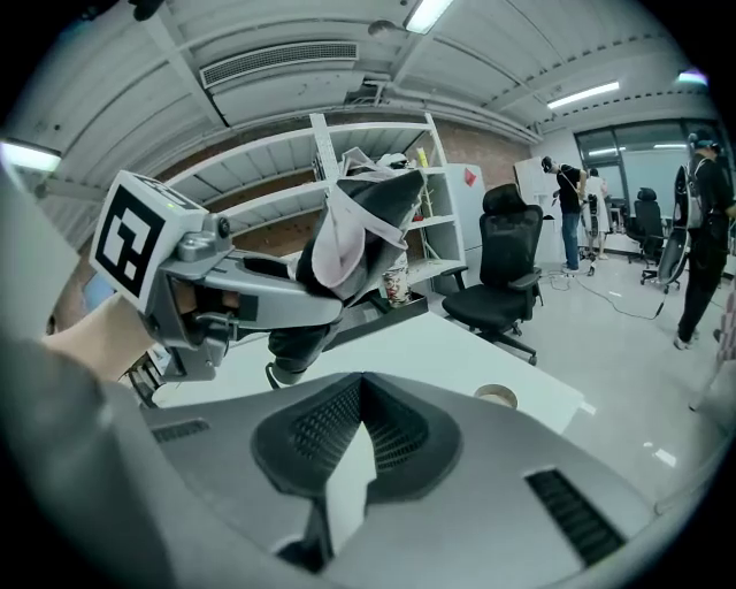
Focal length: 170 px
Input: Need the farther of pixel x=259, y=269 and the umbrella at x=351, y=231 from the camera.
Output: pixel x=259, y=269
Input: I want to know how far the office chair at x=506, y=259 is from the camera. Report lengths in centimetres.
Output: about 99.9 cm
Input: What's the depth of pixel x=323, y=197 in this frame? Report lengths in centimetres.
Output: about 130.6 cm
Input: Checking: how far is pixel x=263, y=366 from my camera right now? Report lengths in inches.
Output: about 15.5 in
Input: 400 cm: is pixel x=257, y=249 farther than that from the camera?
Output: no
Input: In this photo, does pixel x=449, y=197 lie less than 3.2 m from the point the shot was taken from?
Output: yes
